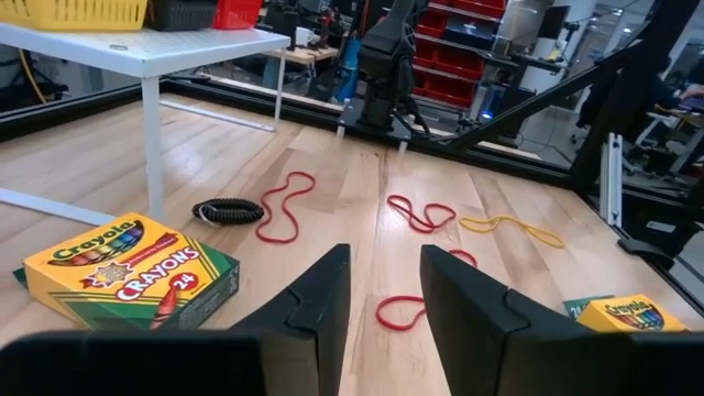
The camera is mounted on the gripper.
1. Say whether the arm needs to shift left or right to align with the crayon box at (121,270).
Left
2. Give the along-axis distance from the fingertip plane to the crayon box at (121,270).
8.5 centimeters
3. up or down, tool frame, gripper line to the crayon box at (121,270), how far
5.4 centimeters down
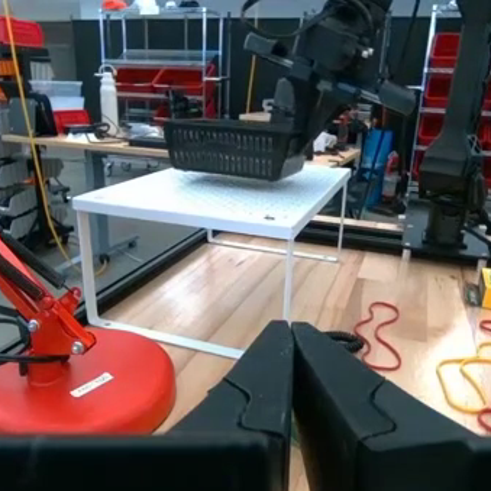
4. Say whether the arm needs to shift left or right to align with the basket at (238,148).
Left
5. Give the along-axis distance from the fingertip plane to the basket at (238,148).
40.3 centimeters
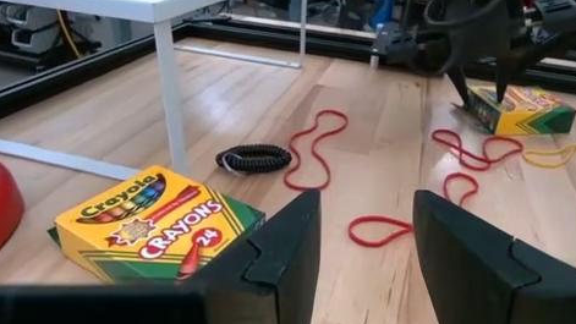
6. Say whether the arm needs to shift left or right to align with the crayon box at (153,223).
Left
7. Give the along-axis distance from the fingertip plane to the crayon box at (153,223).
9.8 centimeters
